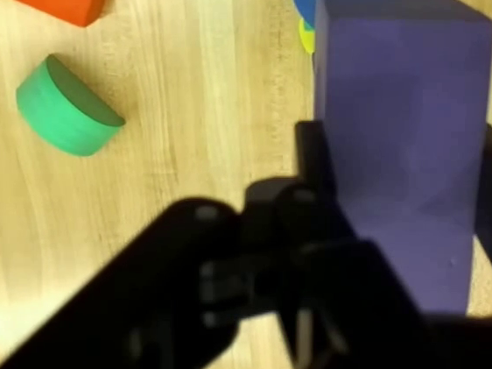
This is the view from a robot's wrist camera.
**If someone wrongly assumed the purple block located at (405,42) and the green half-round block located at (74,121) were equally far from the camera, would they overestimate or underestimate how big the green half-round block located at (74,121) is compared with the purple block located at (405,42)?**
Underestimate

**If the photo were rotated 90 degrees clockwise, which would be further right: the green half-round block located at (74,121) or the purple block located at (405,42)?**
The purple block

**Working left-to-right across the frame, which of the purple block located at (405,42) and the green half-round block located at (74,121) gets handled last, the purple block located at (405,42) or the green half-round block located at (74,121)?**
The purple block

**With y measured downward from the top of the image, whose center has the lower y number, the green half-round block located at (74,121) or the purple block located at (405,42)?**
The purple block

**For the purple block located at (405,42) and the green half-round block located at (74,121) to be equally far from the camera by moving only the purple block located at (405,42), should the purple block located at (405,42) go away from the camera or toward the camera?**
Away from the camera

